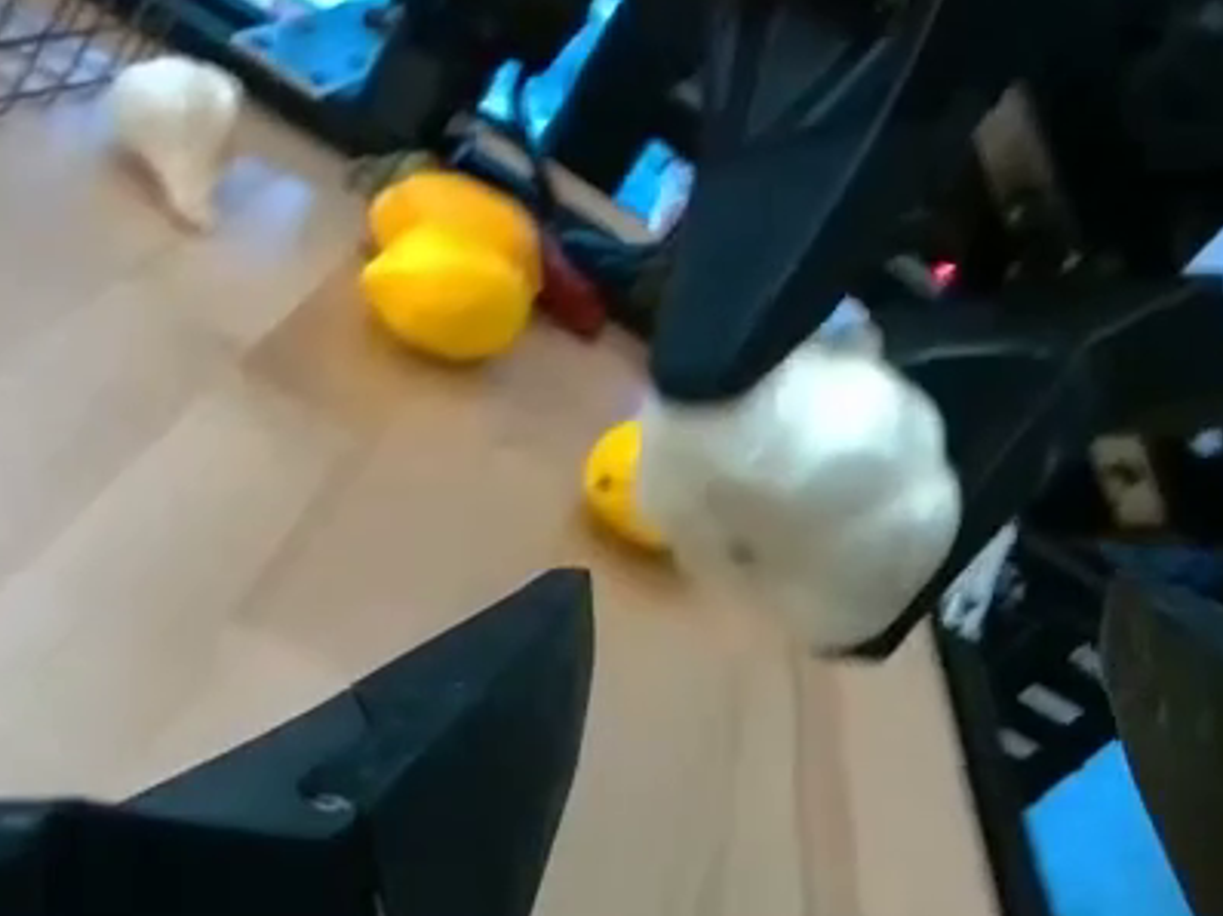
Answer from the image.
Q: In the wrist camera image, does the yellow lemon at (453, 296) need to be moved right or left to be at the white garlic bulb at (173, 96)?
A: left
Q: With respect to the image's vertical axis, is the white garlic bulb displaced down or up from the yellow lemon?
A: up
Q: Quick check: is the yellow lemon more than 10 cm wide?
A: no
